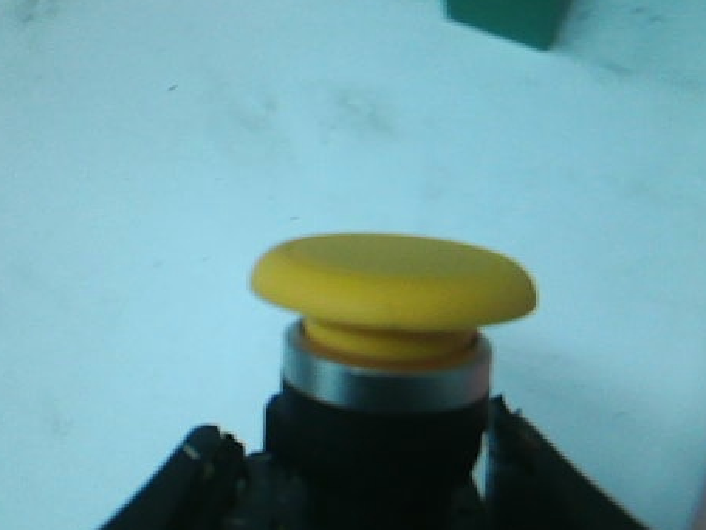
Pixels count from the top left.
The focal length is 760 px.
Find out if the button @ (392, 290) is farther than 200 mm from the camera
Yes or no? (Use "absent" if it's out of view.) no
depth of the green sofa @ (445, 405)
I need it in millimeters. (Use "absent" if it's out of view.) absent
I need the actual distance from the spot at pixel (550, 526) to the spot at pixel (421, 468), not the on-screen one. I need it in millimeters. I get 20 mm.
